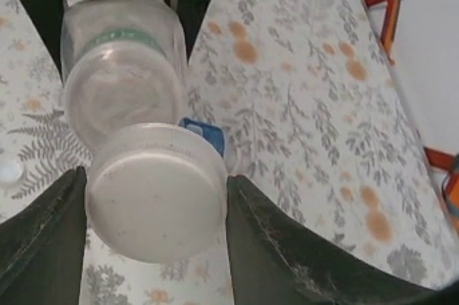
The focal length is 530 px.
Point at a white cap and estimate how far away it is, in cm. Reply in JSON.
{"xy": [155, 186], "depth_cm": 13.8}
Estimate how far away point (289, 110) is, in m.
0.726
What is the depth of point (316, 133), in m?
0.722
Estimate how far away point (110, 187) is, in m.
0.138
